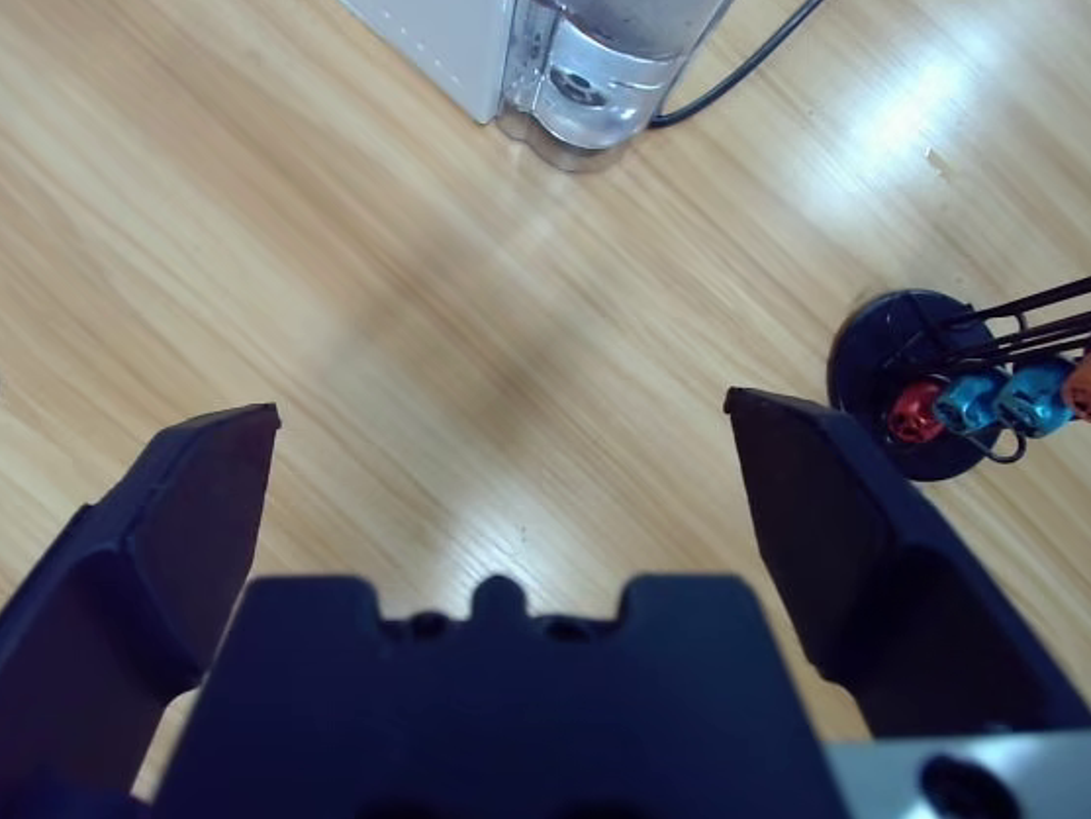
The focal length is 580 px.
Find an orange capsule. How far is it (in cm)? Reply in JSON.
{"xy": [1078, 396], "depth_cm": 21.6}
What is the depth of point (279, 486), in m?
0.298
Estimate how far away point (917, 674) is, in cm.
7.3
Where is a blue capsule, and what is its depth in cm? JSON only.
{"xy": [1031, 406], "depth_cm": 23.6}
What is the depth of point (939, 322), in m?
0.332
